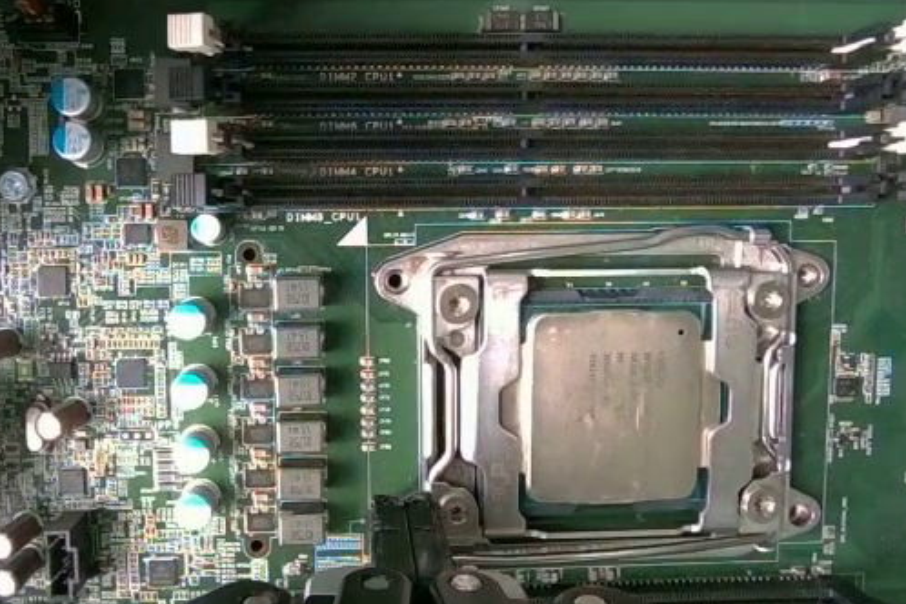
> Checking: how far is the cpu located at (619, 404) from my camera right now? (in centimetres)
15.8cm
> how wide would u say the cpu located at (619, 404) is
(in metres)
0.040m
